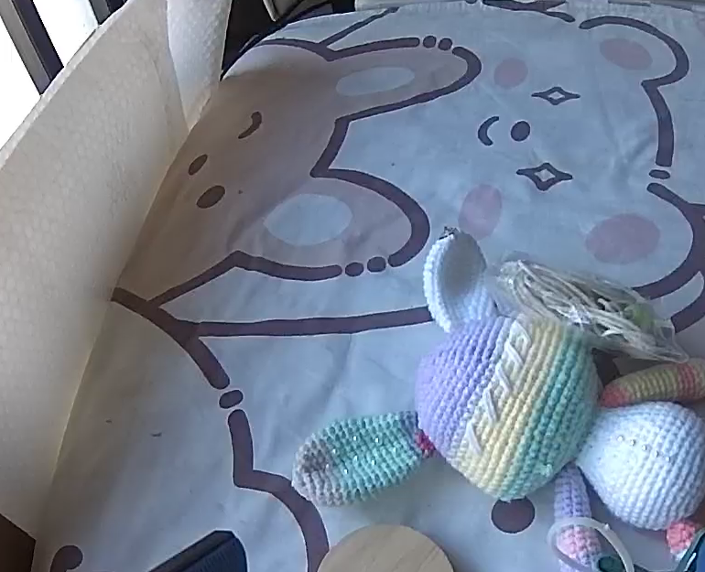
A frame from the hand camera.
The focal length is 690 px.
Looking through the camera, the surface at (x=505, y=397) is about 28.8 centimeters away.
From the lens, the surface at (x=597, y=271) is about 39.4 centimeters away.
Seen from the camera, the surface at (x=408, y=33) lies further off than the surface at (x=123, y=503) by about 23.4 centimeters.
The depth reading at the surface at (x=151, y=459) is 38.2 centimeters.
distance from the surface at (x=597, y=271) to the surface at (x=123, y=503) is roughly 31.3 centimeters
